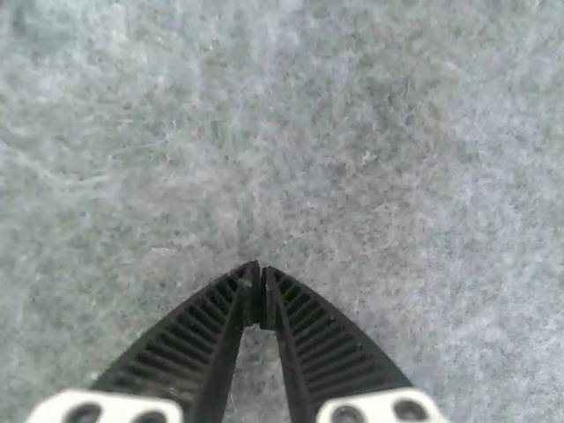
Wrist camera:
Which of these is closer to the viewer: point x=79, y=216 or point x=397, y=265?
[a] point x=79, y=216
[b] point x=397, y=265
a
Which of these is closer to the viewer: point x=500, y=363 or point x=88, y=370?
[a] point x=500, y=363
[b] point x=88, y=370
b
Which of these is closer to the viewer: point x=211, y=293 or point x=383, y=276?
[a] point x=211, y=293
[b] point x=383, y=276
a
What is the distance between the camera and point x=159, y=224?
[a] 12 centimetres
[b] 19 centimetres
[c] 7 centimetres
[d] 30 centimetres
a
Find the distance between point x=383, y=276 and point x=500, y=363.
[a] 4 centimetres
[b] 6 centimetres
b
Measure point x=159, y=224 to point x=397, y=265, straight line.
[a] 8 centimetres
[b] 17 centimetres
[c] 11 centimetres
a
